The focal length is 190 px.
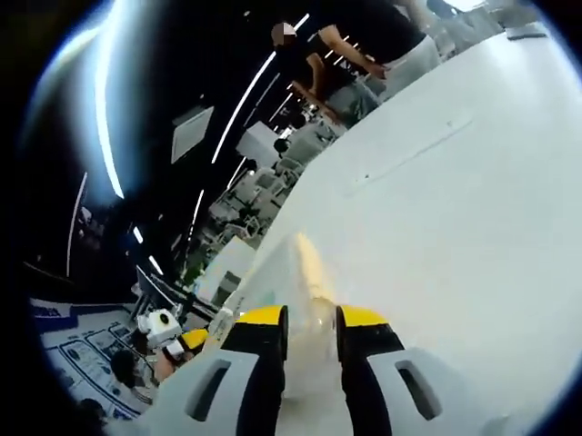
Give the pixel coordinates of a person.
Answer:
(364, 54)

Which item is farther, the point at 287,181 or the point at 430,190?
the point at 287,181

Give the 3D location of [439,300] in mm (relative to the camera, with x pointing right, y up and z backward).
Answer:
(109, -68, -127)

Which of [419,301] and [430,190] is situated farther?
[430,190]

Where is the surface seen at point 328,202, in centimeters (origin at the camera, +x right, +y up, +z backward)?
(4.4, 4.6, -46.9)

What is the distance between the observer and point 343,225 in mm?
342

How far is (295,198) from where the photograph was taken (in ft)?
2.588

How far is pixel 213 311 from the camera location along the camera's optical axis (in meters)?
1.197

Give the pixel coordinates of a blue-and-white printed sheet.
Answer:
(82, 354)

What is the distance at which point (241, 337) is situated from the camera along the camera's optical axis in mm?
72

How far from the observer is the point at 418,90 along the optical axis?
46.5 cm

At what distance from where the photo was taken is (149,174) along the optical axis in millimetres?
2475

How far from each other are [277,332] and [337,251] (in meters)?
0.232

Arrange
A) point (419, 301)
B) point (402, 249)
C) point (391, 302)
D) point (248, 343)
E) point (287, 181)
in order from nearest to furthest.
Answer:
point (248, 343) < point (419, 301) < point (391, 302) < point (402, 249) < point (287, 181)

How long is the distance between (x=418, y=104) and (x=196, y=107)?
11.172ft

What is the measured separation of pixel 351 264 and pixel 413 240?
0.306 ft

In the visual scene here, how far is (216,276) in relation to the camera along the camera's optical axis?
185.6 centimetres

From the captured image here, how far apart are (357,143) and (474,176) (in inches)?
19.11

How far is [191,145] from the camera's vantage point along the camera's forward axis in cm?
295.0
